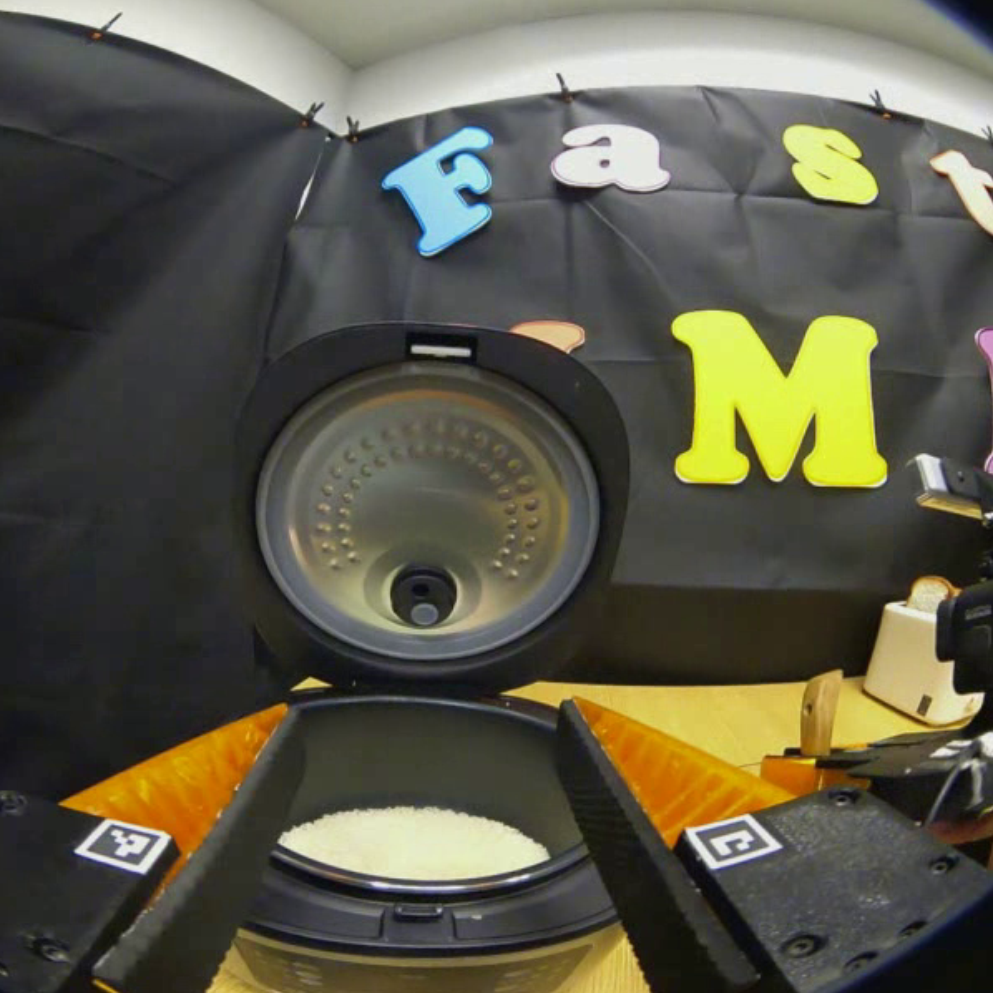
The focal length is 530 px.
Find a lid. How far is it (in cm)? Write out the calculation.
Location: (430, 437)
Endpoints: (236, 503), (623, 512)
Size in pixels = sqrt((623 - 236)^2 + (512 - 503)^2) = 387 px
True size: about 21.9 cm
Distance from the camera = focal length * true size / size in pixels = 530 * 21.9 / 387 = 30.0 cm
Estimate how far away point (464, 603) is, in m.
0.32
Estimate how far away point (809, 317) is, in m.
0.61
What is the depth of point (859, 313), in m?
0.56
